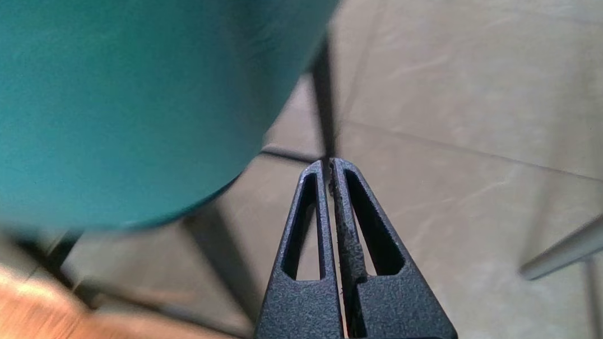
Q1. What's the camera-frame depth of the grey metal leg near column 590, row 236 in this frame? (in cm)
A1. 51.9

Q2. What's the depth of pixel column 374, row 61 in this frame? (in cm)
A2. 103.6

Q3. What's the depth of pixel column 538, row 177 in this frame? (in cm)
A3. 81.3

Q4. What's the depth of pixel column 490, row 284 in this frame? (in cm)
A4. 68.3

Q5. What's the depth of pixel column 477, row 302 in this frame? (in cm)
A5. 66.5

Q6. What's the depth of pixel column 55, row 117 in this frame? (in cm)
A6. 9.4

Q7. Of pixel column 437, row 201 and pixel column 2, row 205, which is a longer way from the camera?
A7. pixel column 437, row 201

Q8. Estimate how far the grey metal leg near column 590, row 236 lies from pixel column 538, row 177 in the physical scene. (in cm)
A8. 32.6

